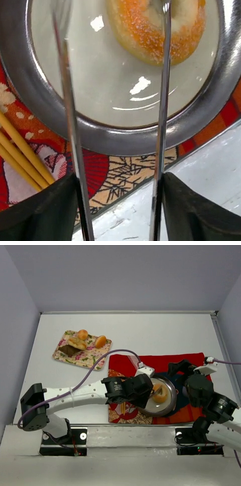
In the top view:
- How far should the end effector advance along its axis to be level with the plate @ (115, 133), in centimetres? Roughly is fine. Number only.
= 8
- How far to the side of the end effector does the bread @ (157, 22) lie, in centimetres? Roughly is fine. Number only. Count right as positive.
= +3
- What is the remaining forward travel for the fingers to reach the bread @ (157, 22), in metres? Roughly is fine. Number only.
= 0.12
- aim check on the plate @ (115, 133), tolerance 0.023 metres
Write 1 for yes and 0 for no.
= 0
